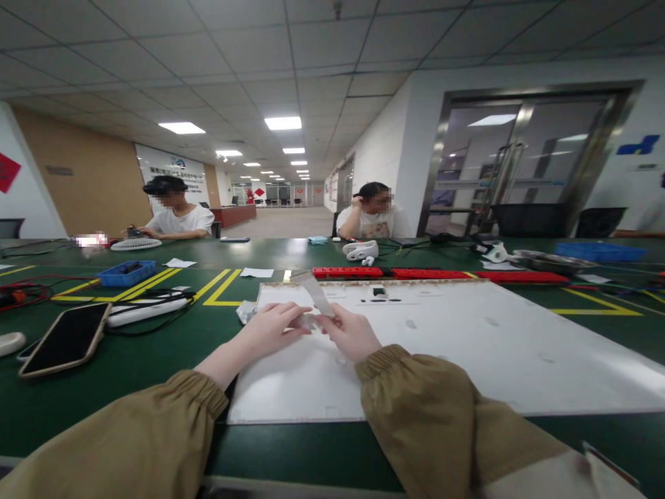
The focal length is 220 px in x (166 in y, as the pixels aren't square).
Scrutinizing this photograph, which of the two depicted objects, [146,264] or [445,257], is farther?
[445,257]

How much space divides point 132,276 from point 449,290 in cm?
88.8

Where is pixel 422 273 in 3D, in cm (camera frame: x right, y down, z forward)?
(24.8, 9.2, 69.6)

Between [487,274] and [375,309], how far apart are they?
15.45 inches

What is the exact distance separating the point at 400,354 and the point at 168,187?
5.532 feet

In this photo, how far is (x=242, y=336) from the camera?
0.306m

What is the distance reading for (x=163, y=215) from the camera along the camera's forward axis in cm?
150.6

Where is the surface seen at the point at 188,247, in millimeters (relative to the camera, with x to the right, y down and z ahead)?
(-988, -15, 1374)

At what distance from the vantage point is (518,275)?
0.723 metres

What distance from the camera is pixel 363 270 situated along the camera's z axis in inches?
26.71

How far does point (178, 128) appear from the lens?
146.14 inches

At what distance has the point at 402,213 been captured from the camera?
1518mm

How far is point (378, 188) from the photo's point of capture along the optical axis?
1365mm

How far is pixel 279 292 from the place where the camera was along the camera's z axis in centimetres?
54.1

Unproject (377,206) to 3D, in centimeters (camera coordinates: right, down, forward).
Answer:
(25.0, -33.3, 137.5)

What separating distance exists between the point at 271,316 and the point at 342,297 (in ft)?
0.874

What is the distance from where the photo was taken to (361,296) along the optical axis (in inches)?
22.74

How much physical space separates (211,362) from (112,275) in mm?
559

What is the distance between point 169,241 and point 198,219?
15.20 inches
